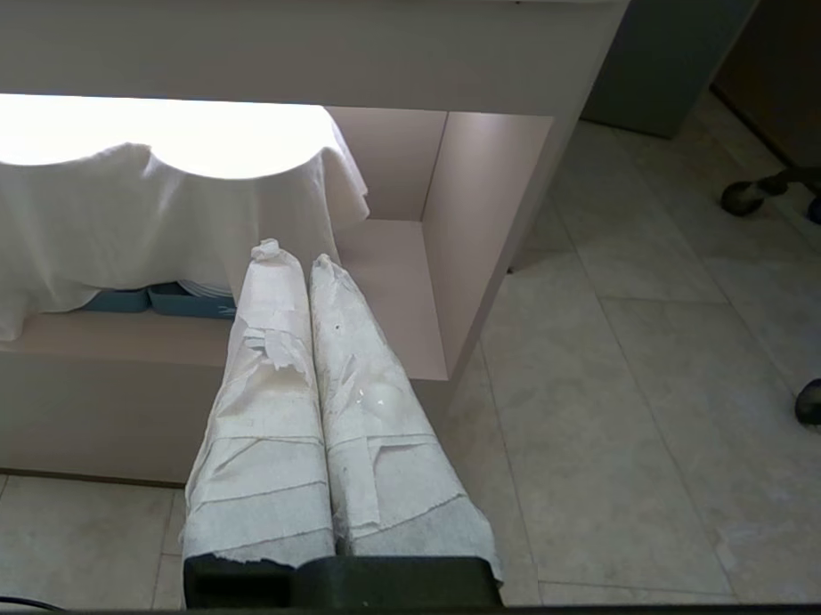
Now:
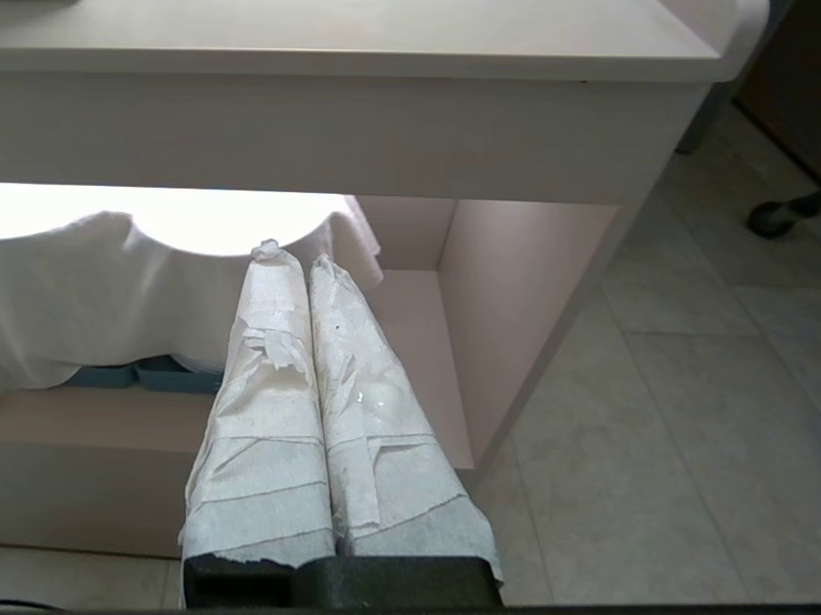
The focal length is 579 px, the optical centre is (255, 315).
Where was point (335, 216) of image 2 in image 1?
[326, 151]
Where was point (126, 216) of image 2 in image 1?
[146, 147]
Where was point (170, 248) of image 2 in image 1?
[184, 173]
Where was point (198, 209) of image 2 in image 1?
[208, 142]
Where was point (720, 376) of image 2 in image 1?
[688, 337]
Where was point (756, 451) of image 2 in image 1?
[717, 403]
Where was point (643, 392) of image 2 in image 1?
[615, 350]
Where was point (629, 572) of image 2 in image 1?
[595, 505]
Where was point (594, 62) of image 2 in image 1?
out of view
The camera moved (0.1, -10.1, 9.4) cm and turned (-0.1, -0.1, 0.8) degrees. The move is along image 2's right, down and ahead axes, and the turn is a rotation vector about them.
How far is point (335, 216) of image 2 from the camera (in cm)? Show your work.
Match in image 1: (326, 151)
Lens distortion: small
With the camera's turn undone = (326, 151) rotated by (0.1, 0.1, -0.8) degrees = (325, 149)
Disparity in y = 149 - 216 = -67 px
Pixels from centre = 149 - 315 = -166 px
Depth = (focal length × move down - pixels from centre × move ahead) / disparity = (579 × (-10.1) - (-166) × 9.4) / (-67) = (-5847.9 - (-1560.4)) / (-67) = -4287.5 / (-67) = 64.0 cm
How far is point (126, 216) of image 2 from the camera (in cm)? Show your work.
Match in image 1: (146, 147)
Lens distortion: small
With the camera's turn undone = (146, 147) rotated by (0.1, 0.1, -0.8) degrees = (145, 147)
Disparity in y = 147 - 216 = -69 px
Pixels from centre = 147 - 315 = -168 px
Depth = (focal length × move down - pixels from centre × move ahead) / disparity = (579 × (-10.1) - (-168) × 9.4) / (-69) = (-5847.9 - (-1579.2)) / (-69) = -4268.7 / (-69) = 61.9 cm
